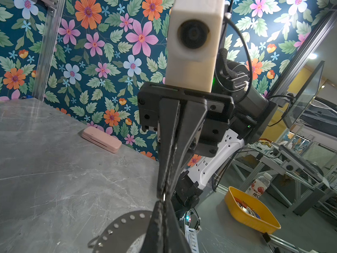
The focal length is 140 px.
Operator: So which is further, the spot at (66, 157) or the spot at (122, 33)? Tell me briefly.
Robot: The spot at (122, 33) is deeper.
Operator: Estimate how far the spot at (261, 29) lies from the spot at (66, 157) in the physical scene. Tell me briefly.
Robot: Around 887mm, point to point.
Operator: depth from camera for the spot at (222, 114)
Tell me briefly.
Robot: The depth is 158mm.
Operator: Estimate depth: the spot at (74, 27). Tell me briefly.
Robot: 621mm or so.
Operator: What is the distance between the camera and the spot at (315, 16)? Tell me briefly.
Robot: The spot at (315, 16) sits about 596mm away.
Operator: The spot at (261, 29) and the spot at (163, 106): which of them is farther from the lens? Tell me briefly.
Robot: I'd go with the spot at (261, 29).
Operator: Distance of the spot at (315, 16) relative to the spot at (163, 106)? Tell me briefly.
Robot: Somewhere around 854mm.
